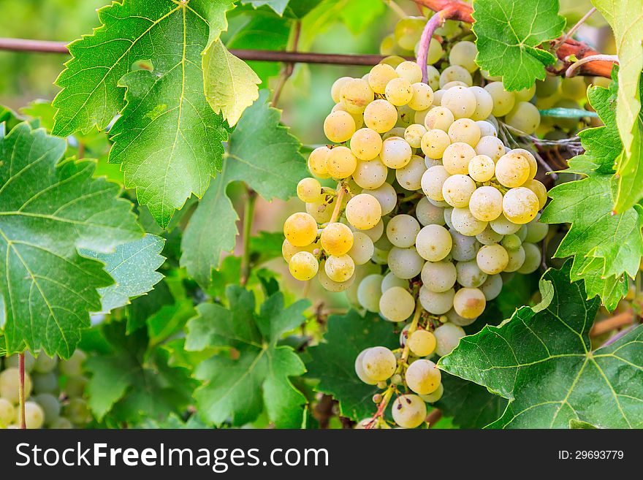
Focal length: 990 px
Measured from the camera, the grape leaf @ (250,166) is 0.55 meters away.
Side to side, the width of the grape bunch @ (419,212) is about 0.11 meters.
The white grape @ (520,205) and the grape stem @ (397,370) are 0.10 meters apart.
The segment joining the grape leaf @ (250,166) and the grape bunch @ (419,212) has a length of 0.13 meters.
